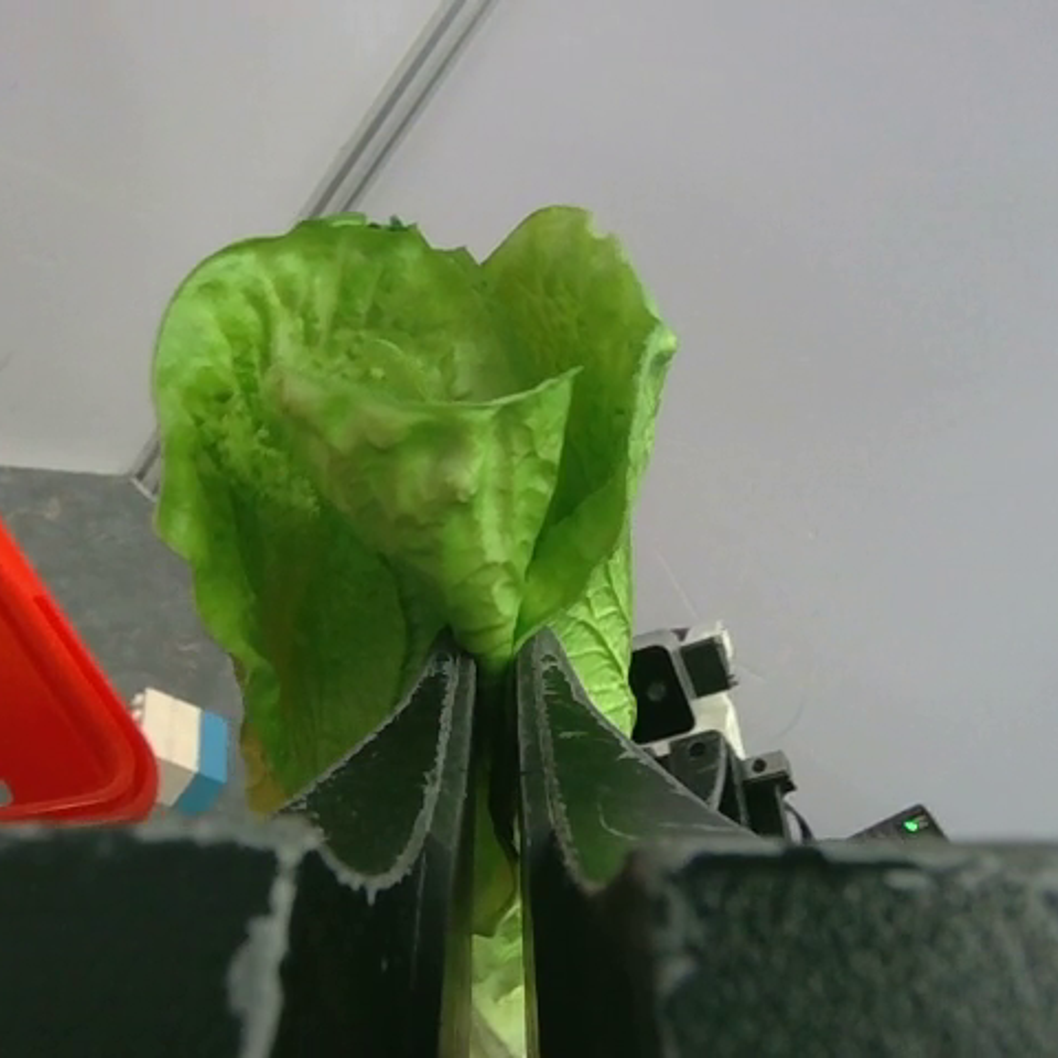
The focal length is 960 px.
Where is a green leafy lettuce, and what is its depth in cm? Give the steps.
Pixel: (329, 501)
Endpoints: (168, 543), (651, 433)
Apparent size = √((651 - 168)² + (543 - 433)²) = 495 px
Actual size ≈ 6.6 cm
Distance = focal length · actual size / apparent size = 960 · 6.6 / 495 = 12.8 cm
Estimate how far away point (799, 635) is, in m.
0.757
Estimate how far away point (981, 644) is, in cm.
71.0
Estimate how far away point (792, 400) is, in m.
0.761
